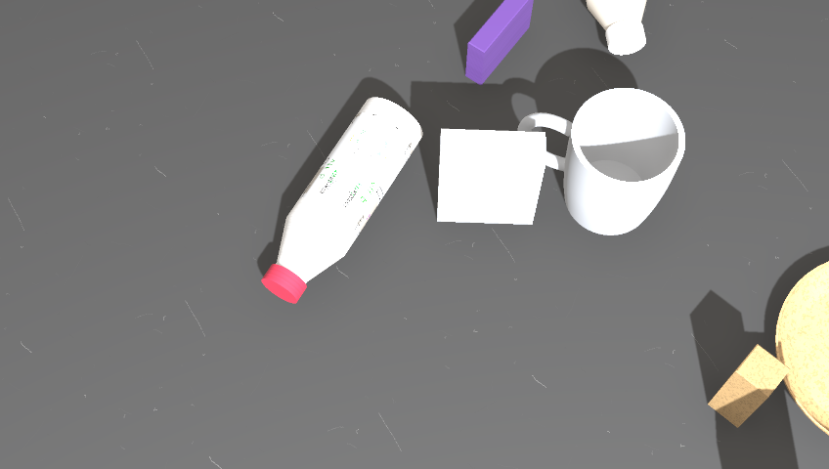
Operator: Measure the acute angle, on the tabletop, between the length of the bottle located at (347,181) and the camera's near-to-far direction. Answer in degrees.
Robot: 30 degrees
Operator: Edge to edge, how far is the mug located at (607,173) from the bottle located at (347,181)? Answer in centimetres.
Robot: 7.3 cm
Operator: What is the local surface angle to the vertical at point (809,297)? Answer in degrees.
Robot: 64 degrees
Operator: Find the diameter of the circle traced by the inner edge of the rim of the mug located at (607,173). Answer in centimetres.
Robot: 7.0 cm
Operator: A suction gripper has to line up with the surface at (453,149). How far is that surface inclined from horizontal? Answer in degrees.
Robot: 0 degrees
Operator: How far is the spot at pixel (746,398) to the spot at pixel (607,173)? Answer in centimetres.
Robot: 21.1 cm
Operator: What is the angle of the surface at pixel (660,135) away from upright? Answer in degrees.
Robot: 2 degrees
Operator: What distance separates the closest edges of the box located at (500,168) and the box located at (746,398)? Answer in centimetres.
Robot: 18.1 cm
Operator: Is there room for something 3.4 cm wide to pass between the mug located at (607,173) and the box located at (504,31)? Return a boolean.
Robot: true
